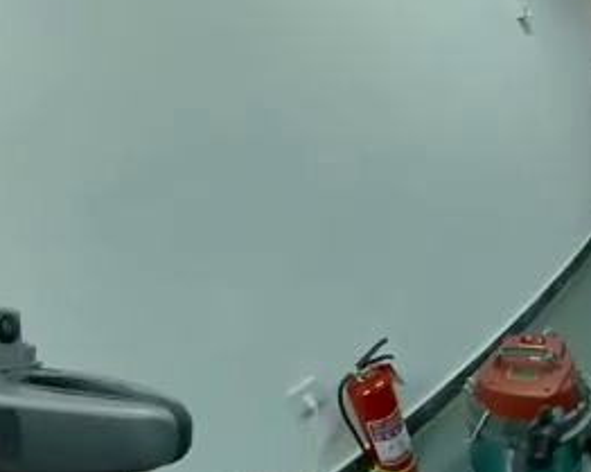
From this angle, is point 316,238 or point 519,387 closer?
point 519,387

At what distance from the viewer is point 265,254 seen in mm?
850

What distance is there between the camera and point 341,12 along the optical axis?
997 mm

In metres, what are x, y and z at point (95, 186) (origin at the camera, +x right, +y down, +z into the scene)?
(-0.433, -0.127, 0.686)

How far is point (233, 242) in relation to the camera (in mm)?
816

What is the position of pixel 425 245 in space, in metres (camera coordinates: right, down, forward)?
(0.417, 0.019, 1.092)

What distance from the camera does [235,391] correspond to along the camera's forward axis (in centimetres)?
79.3

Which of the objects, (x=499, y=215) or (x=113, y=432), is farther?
(x=499, y=215)

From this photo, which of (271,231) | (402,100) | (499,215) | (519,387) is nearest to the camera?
(519,387)

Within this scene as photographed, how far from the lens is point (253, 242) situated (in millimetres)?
839

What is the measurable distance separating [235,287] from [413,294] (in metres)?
0.586

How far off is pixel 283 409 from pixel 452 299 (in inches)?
27.87

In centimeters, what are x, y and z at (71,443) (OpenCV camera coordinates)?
(-7.4, 6.6, 8.3)

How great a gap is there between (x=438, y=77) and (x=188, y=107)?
0.864 m

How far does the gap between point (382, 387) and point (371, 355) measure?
0.091m

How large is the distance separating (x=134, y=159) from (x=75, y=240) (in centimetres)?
22.4

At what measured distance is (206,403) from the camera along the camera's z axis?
0.758 meters

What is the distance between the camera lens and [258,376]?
823mm

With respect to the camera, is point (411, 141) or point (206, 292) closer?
point (206, 292)

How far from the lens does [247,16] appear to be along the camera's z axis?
86.4cm

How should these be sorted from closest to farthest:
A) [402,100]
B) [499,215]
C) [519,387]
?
[519,387] → [402,100] → [499,215]

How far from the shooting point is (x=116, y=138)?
2.334 ft

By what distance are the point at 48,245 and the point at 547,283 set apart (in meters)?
1.958
